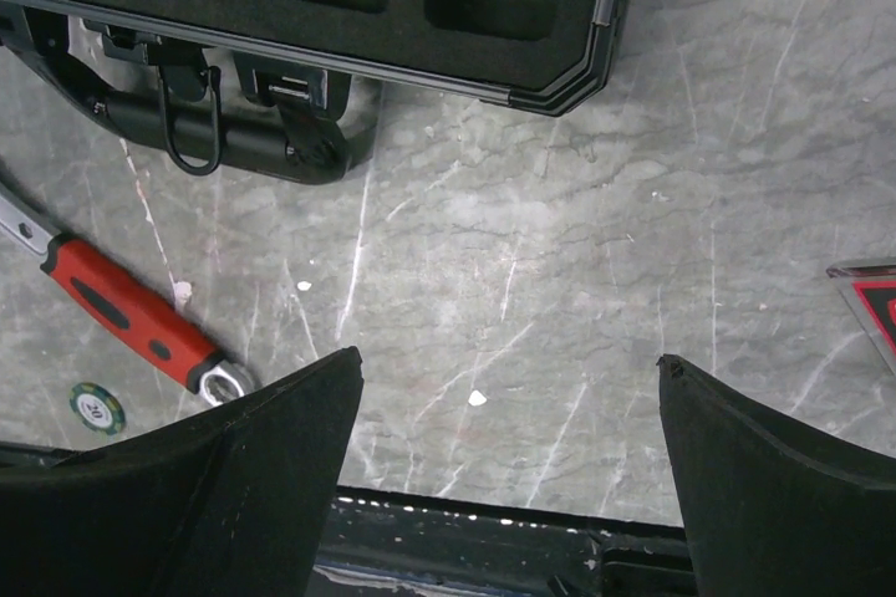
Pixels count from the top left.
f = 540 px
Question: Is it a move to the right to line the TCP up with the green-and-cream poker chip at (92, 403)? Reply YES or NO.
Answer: NO

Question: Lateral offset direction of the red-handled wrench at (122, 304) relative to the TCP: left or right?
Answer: left

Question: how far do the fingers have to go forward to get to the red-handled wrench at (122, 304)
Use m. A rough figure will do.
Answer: 0.10 meters

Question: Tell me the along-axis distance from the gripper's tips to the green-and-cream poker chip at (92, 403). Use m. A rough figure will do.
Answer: 0.09 meters

